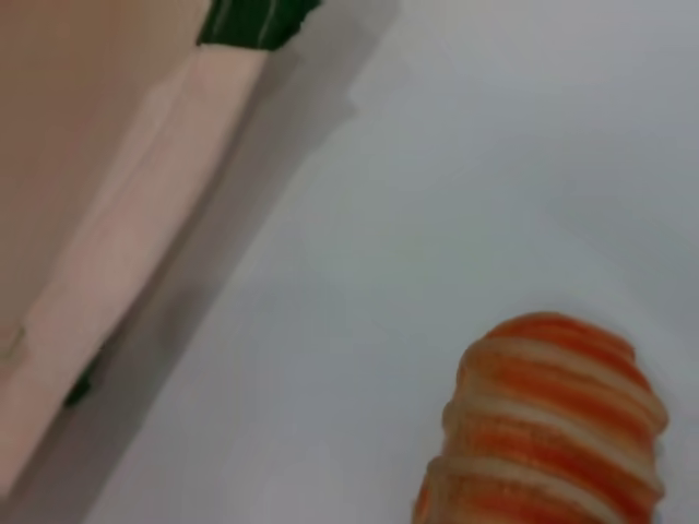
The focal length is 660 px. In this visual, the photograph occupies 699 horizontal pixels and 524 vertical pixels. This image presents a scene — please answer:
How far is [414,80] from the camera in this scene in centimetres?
26.9

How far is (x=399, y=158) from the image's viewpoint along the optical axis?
26.7cm

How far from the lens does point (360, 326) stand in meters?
0.263

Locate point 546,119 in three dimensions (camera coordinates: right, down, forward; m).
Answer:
(0.071, -0.054, 0.249)

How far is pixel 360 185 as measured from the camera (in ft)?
0.890

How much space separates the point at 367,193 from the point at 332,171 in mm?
19

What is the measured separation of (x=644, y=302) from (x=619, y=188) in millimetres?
42

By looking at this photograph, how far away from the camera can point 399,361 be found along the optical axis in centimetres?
25.6

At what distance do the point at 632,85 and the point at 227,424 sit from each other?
0.206 m

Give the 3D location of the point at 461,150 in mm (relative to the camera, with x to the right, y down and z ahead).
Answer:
(41, -44, 259)

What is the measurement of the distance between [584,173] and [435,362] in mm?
89

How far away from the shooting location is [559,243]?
0.241 m

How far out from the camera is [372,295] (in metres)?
0.263

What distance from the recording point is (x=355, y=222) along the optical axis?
0.270m
